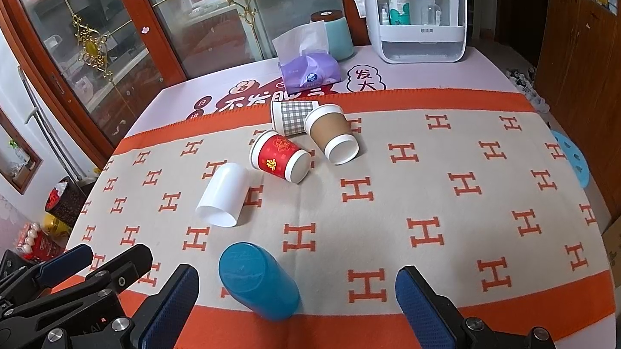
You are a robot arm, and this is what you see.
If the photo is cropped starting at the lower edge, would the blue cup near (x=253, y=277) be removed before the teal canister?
Yes
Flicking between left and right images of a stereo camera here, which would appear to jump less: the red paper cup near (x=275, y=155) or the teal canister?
The teal canister
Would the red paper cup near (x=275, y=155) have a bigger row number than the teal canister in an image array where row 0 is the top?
Yes
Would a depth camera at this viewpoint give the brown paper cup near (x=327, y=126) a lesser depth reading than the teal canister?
Yes
